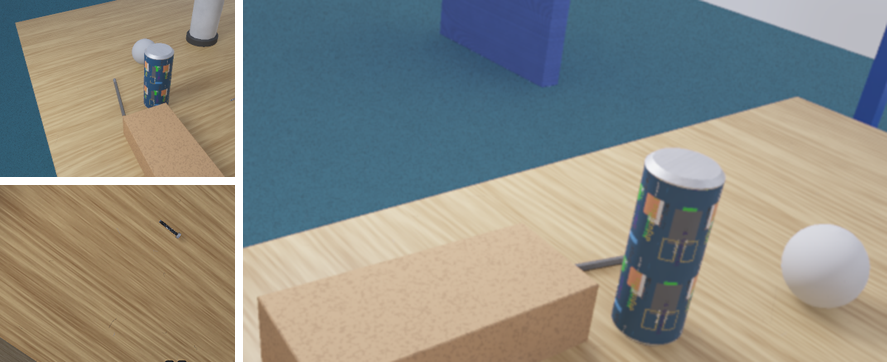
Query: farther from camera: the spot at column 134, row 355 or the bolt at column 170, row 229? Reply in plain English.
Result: Of the spot at column 134, row 355 and the bolt at column 170, row 229, the one sitting further away is the spot at column 134, row 355.
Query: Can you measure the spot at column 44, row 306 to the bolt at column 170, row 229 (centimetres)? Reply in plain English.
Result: A string stretched from the spot at column 44, row 306 to the bolt at column 170, row 229 would measure 13.6 centimetres.
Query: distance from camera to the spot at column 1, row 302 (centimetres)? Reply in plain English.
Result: The camera is separated from the spot at column 1, row 302 by 39.1 centimetres.
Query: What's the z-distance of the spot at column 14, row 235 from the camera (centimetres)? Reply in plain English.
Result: The estimated depth of the spot at column 14, row 235 from the camera is 36.5 centimetres.
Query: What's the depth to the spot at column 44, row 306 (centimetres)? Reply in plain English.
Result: The spot at column 44, row 306 appears at a camera distance of 38.9 centimetres.
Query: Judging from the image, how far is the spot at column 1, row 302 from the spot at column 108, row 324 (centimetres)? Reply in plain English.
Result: The spot at column 1, row 302 and the spot at column 108, row 324 are 9.8 centimetres apart.
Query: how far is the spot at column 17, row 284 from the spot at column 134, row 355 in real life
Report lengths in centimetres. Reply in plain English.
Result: The distance separating the spot at column 134, row 355 and the spot at column 17, row 284 is roughly 12.5 centimetres.
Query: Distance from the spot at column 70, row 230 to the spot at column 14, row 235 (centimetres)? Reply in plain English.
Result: The actual distance between the spot at column 14, row 235 and the spot at column 70, row 230 is close to 4.8 centimetres.
